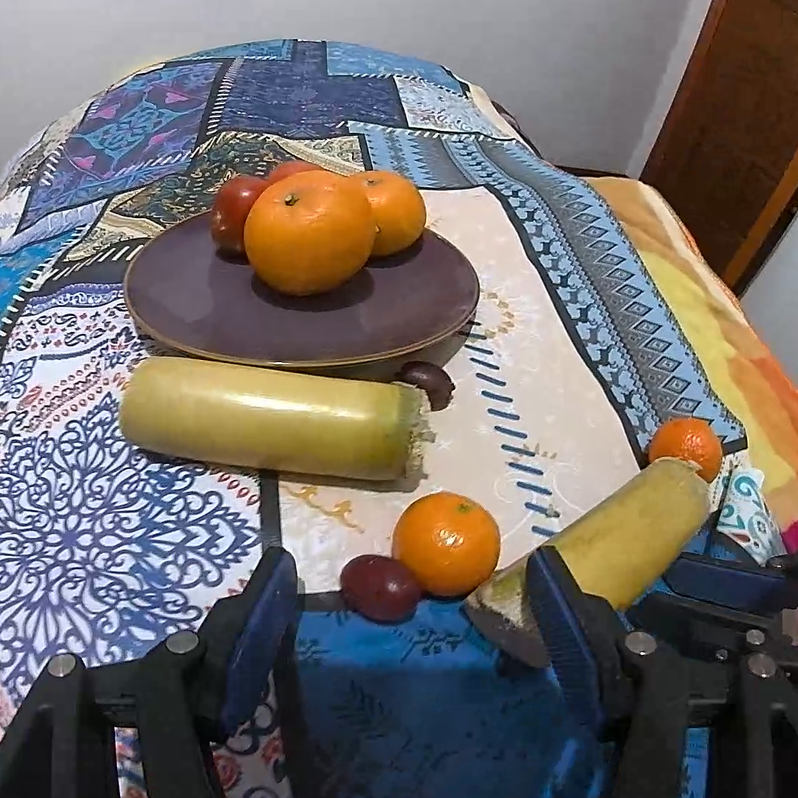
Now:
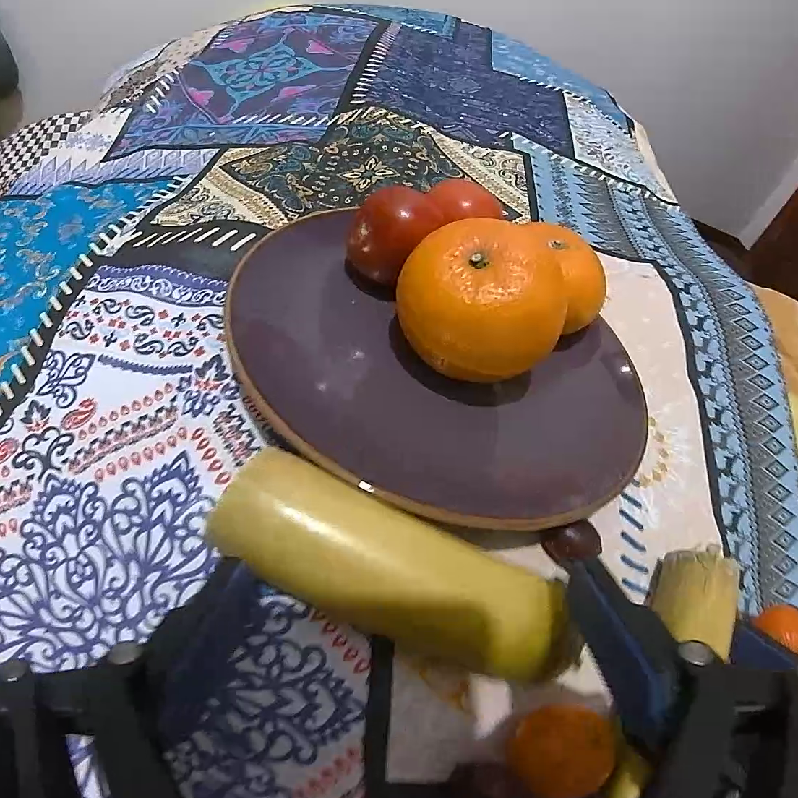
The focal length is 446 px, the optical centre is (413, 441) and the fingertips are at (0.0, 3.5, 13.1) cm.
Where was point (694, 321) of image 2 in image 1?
[524, 215]
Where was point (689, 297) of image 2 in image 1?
[518, 199]
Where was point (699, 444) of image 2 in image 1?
[547, 303]
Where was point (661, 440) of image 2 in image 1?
[505, 307]
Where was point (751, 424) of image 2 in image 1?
[600, 279]
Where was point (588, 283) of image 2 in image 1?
[403, 201]
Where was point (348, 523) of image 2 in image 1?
[213, 382]
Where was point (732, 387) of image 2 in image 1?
[574, 255]
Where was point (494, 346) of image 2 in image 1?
[317, 252]
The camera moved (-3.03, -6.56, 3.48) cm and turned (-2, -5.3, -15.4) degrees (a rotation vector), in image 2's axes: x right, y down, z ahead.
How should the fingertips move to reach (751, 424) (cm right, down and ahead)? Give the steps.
Match in image 1: (600, 279)
Lens distortion: too large to triangulate
Depth ≈ 21.0 cm
Right of the camera ≈ 20.2 cm
Down from the camera ≈ -1.0 cm
Offset = (right, down, depth) − fingertips = (20.2, -1.0, 21.0) − (0.0, 3.5, 13.1) = (20.2, -4.5, 7.9) cm
Would closing now pinch that exact spot? no
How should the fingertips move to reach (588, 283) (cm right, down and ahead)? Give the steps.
Match in image 1: (403, 201)
Lens distortion: too large to triangulate
Depth ≈ 19.3 cm
Right of the camera ≈ 8.4 cm
Down from the camera ≈ -7.6 cm
Offset = (right, down, depth) − fingertips = (8.4, -7.6, 19.3) − (0.0, 3.5, 13.1) = (8.4, -11.1, 6.2) cm
Would closing now pinch that exact spot? no
